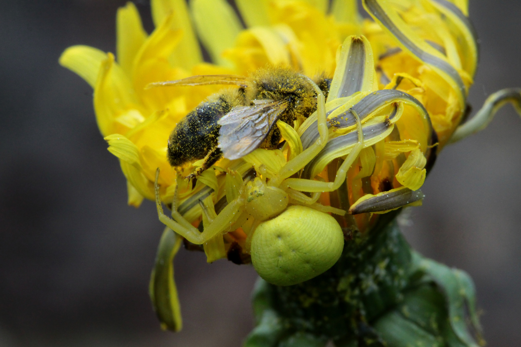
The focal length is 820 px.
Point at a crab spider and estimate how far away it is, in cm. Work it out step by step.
Pixel: (269, 192)
Opposite edges: (178, 233), (361, 142)
Size in the image = √((361 − 178)² + (233 − 142)²) = 204 px
True size ≈ 1.5 cm
Depth = focal length × true size ÷ size in the image = 820 × 1.5 ÷ 204 = 6.0 cm
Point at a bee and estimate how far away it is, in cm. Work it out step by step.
Pixel: (240, 116)
Opposite edges: (168, 147), (327, 78)
Size in the image = √((327 − 168)² + (147 − 78)²) = 173 px
True size ≈ 1.3 cm
Depth = focal length × true size ÷ size in the image = 820 × 1.3 ÷ 173 = 6.2 cm
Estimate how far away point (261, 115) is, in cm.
5.8
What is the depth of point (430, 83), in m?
0.07
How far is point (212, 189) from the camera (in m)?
0.06
